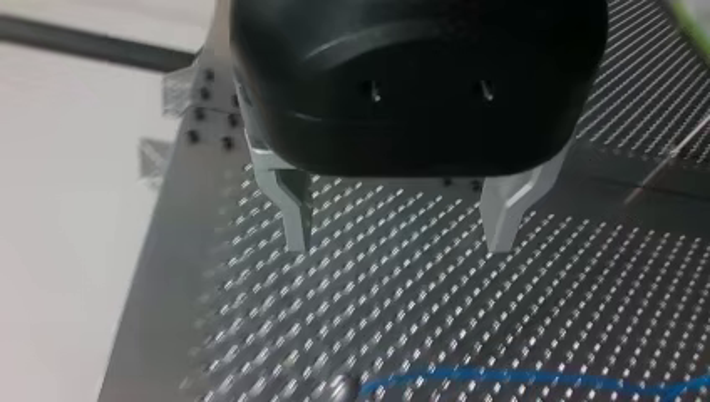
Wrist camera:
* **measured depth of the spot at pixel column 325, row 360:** 351 mm
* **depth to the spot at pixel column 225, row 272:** 374 mm
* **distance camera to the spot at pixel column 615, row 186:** 572 mm
